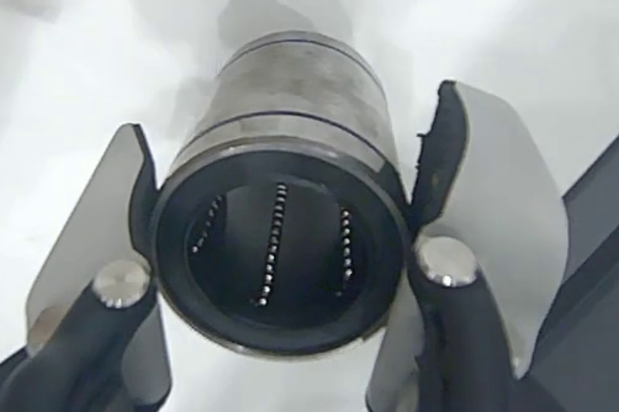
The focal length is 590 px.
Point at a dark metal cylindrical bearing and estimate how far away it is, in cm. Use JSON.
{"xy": [278, 234], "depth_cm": 11.8}
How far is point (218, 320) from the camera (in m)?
0.11
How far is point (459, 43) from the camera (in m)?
0.18
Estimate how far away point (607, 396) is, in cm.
53.0
